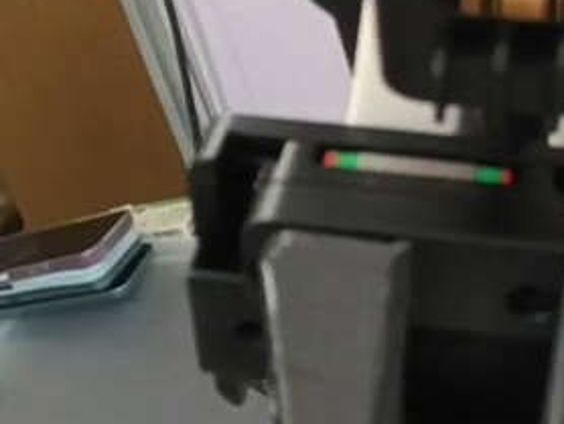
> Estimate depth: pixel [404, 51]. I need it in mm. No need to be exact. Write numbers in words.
one hundred twenty-two millimetres
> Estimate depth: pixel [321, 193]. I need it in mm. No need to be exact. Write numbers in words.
one hundred fifty-seven millimetres
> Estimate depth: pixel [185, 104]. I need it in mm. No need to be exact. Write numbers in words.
seven hundred ninety-seven millimetres
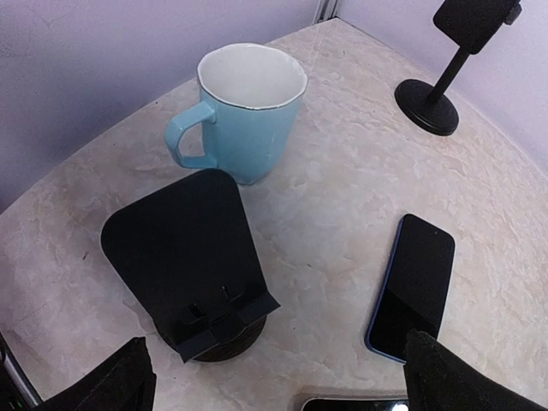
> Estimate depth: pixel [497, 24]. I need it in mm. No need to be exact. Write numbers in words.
two hundred thirty millimetres
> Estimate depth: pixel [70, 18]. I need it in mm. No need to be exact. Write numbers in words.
two hundred four millimetres
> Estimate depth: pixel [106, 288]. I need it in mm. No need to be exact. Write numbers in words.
two hundred twenty millimetres
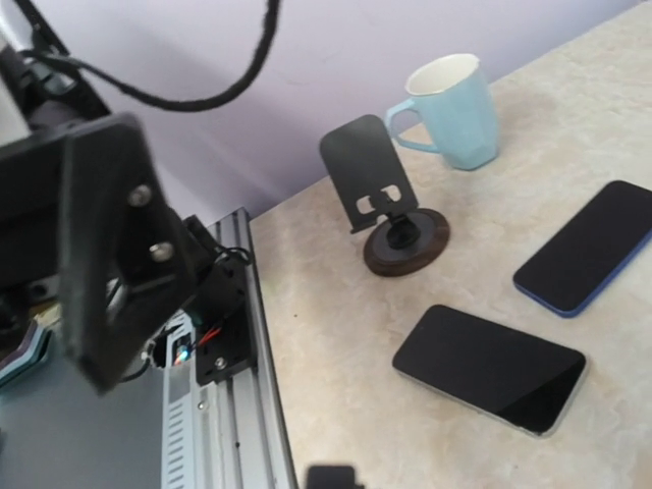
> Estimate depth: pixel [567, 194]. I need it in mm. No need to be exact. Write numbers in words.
four hundred seventy-two millimetres
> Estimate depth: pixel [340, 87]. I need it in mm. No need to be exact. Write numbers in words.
seven hundred four millimetres
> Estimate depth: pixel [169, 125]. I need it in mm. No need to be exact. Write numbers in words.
six hundred eighty-nine millimetres
